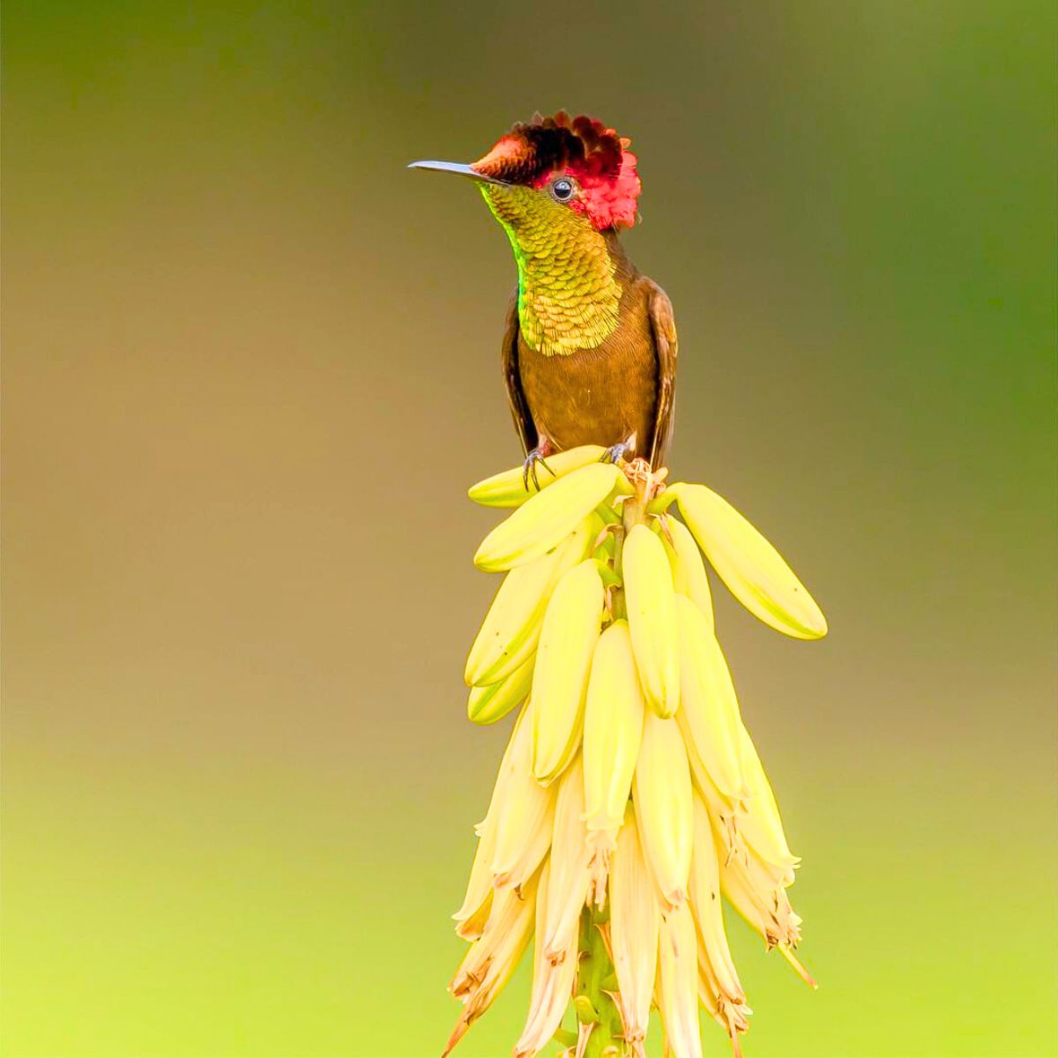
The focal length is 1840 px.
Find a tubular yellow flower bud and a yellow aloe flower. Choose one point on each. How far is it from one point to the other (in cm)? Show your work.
Tubular yellow flower bud: pixel (612, 733), depth ≈ 23.1 cm
Yellow aloe flower: pixel (622, 762), depth ≈ 23.0 cm
Offset across the image ≈ 0.4 cm
Depth offset = 23.1 - 23.0 = 0.1 cm
Distance = √(offset across the image² + depth offset²) = √(0.4² + 0.1²) = 0.4 cm
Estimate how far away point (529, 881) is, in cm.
23.9
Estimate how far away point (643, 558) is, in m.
0.23
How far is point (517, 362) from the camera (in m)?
0.34
